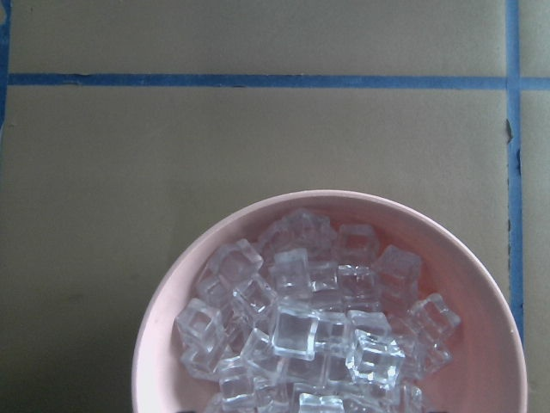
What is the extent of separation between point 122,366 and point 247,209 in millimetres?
186

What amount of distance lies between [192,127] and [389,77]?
0.160 m

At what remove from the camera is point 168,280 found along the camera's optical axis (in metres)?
0.208

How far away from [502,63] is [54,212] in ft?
1.215

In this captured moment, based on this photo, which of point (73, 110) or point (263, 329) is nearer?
point (263, 329)

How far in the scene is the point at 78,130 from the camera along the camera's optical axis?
316 mm

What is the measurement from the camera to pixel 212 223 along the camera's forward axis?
31.0 centimetres

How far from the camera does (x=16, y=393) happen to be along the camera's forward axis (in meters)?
0.307

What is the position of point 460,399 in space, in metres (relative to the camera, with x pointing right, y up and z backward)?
(0.114, -0.120, -0.245)

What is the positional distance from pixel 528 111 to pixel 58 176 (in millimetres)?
372

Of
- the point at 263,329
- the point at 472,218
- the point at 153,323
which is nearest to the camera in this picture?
the point at 153,323

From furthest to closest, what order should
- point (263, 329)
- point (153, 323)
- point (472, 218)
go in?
point (472, 218), point (263, 329), point (153, 323)

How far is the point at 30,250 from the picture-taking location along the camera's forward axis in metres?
0.312

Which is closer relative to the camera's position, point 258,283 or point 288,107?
point 258,283

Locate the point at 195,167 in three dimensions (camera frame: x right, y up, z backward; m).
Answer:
(-0.063, 0.030, -0.312)

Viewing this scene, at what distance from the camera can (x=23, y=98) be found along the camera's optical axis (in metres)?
0.318

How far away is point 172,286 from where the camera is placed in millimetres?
220

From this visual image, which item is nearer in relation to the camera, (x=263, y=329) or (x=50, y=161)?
(x=263, y=329)

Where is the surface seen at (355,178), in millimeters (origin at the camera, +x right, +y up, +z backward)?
(62, 21, -309)

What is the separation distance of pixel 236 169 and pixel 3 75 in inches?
8.07

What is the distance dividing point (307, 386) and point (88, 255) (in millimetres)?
194

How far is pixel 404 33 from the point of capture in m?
0.313

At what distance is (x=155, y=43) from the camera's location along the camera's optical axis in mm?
318
